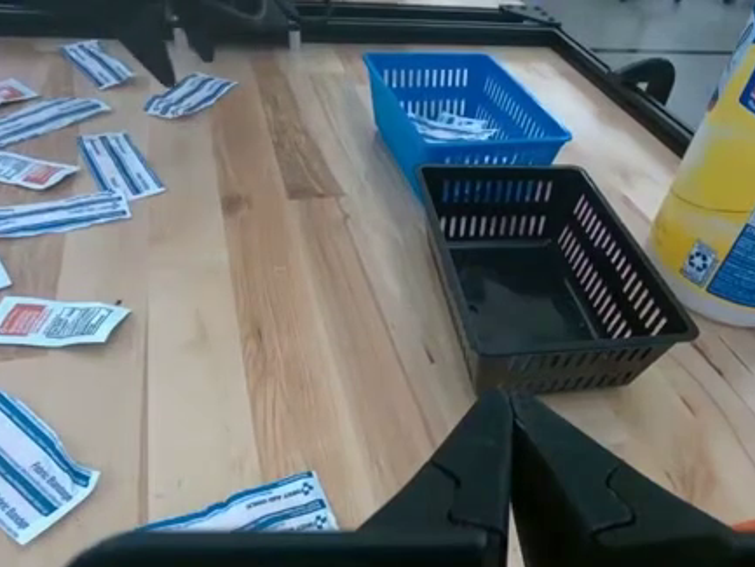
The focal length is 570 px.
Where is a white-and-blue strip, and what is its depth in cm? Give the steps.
Position in the image: (122, 171)
Edge pixels: (96, 179), (141, 152)
Span in the image = sqrt((141 - 96)^2 + (179 - 152)^2) = 52 px
Physical span: about 3.7 cm
Distance from the camera = focal length * physical span / span in the image = 570 * 3.7 / 52 = 40.6 cm
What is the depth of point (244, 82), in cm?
49.7
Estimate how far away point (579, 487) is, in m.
0.07
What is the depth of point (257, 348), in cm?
28.7
